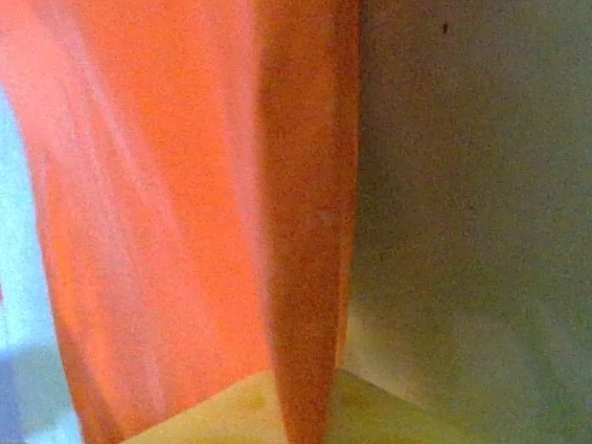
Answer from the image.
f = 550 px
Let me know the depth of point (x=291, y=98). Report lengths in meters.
Around 0.09 meters
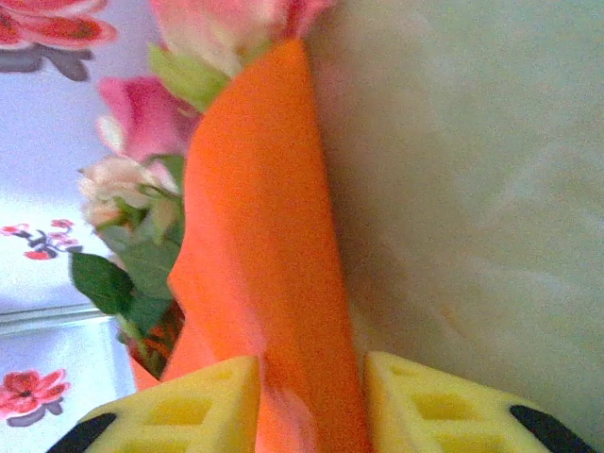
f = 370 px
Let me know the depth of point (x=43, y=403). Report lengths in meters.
Around 0.60 meters
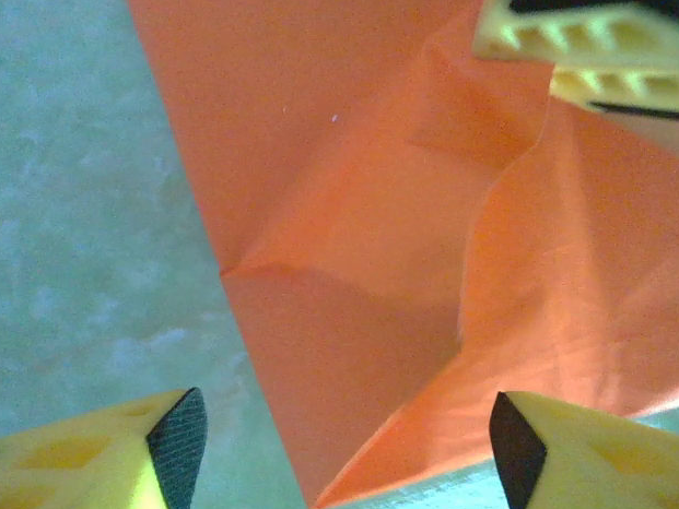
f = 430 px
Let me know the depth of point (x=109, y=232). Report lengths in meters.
Around 0.20 meters
